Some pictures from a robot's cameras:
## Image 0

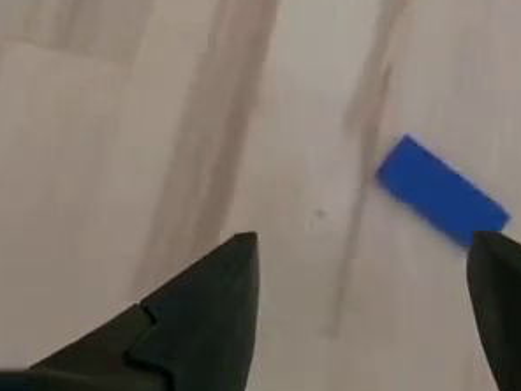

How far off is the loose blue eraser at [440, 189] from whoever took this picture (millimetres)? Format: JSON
{"result_mm": 199}
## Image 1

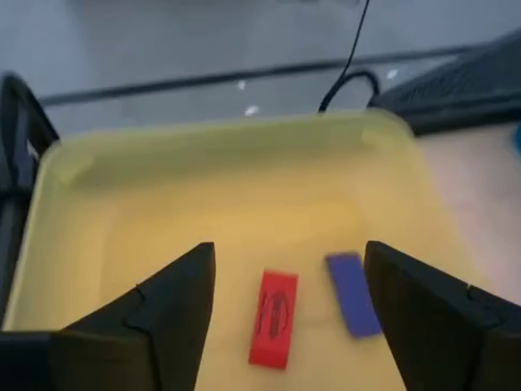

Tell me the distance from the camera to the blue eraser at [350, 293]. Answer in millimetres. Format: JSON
{"result_mm": 202}
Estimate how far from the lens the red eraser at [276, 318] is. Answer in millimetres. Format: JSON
{"result_mm": 190}
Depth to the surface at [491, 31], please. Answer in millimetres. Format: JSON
{"result_mm": 1915}
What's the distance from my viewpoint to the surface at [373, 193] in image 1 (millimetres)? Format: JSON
{"result_mm": 246}
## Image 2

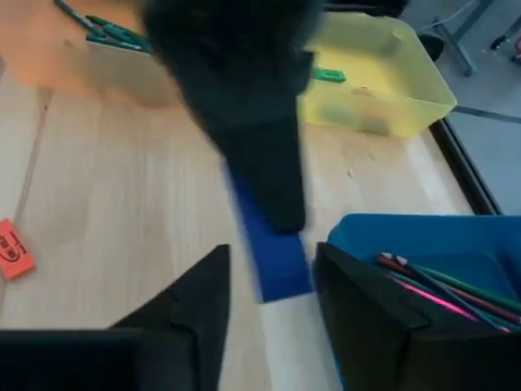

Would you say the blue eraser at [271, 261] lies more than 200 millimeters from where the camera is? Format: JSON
{"result": false}
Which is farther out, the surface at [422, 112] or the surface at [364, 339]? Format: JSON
{"result": "surface at [422, 112]"}
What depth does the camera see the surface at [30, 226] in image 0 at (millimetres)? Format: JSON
{"result_mm": 205}
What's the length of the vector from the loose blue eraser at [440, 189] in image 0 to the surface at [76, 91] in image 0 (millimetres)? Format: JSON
{"result_mm": 136}
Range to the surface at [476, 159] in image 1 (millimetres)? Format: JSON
{"result_mm": 268}
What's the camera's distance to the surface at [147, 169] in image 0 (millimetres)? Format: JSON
{"result_mm": 206}
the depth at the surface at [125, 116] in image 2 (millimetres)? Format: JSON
{"result_mm": 349}
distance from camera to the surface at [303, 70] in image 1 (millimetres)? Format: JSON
{"result_mm": 1653}
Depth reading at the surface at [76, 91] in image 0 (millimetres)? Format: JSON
{"result_mm": 209}
